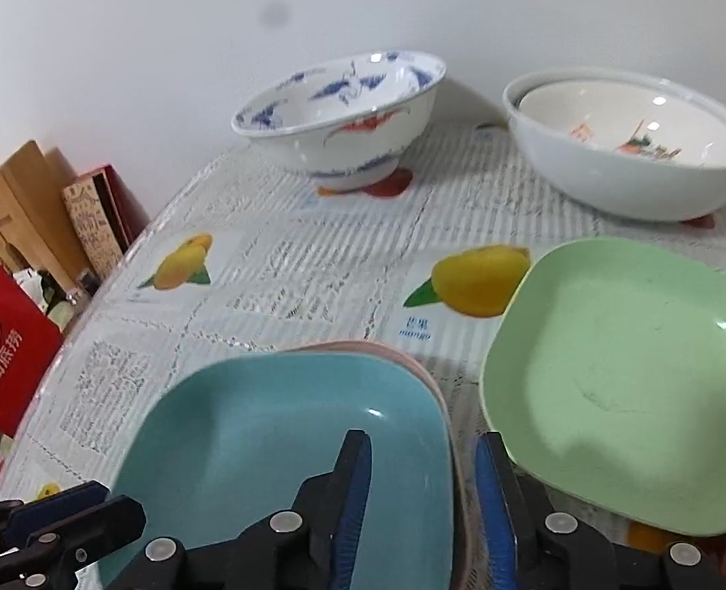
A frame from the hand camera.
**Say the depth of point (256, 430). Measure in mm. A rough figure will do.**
177 mm

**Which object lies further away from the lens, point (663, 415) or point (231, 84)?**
point (231, 84)

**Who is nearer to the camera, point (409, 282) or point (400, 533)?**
point (400, 533)

